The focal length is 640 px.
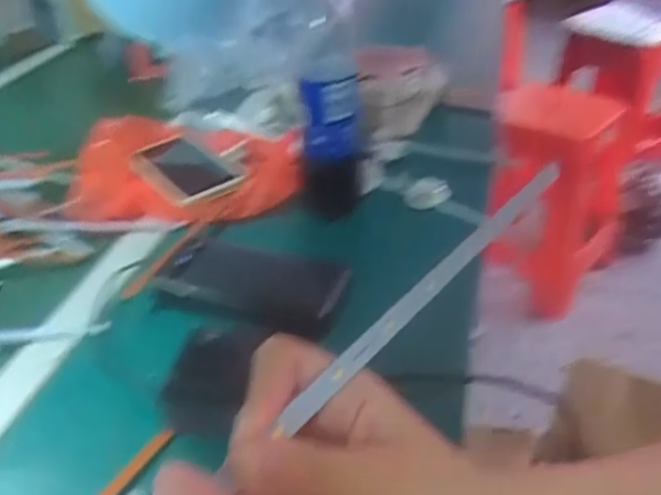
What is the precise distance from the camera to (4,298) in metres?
0.570

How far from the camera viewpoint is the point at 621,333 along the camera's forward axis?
1457 mm

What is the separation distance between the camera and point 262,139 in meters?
0.680

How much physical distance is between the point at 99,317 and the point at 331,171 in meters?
0.241

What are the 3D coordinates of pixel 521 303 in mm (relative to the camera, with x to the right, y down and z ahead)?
(449, 132, 1507)

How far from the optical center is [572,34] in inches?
65.48

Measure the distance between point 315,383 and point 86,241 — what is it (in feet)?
1.423

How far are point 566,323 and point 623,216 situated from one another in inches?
11.63

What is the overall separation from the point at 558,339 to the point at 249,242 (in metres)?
1.113

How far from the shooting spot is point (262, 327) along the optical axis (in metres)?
0.488

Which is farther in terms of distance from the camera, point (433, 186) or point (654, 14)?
point (654, 14)

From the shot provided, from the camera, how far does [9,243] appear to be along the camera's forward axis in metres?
0.592

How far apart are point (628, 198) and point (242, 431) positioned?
1514mm

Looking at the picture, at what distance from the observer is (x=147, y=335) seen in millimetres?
497

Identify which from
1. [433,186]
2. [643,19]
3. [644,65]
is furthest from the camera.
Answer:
[643,19]

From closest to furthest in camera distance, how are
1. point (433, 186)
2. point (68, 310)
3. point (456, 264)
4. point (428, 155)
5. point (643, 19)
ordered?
1. point (456, 264)
2. point (68, 310)
3. point (433, 186)
4. point (428, 155)
5. point (643, 19)

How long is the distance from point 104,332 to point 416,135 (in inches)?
15.73

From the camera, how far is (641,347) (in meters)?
1.402

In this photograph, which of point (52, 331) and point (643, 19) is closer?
point (52, 331)

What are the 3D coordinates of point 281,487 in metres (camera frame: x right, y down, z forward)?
(-0.016, 0.078, 0.207)

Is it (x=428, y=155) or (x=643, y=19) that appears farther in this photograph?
(x=643, y=19)

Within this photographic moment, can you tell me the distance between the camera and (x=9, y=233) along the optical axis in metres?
0.602

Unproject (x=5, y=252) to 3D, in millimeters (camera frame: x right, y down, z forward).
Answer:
(-298, 5, 586)
